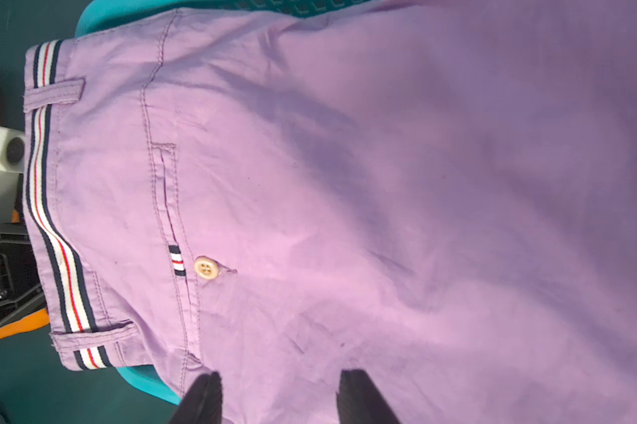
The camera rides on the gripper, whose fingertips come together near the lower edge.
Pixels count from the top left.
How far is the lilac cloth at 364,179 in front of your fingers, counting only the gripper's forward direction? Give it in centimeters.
8.1 cm
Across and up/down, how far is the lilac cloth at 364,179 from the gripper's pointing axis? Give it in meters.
Right 0.042 m, then up 0.031 m
